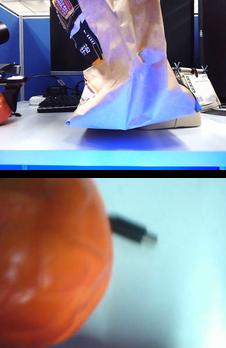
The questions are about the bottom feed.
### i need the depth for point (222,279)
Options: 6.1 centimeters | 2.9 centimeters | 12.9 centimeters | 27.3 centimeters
12.9 centimeters

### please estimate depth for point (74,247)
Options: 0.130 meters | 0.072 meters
0.072 meters

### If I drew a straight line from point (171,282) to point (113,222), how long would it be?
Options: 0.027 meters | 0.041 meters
0.041 meters

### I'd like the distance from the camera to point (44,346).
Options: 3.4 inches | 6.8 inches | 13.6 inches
3.4 inches

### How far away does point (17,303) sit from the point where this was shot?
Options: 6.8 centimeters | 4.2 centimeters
6.8 centimeters

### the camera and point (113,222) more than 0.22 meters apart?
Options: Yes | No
No

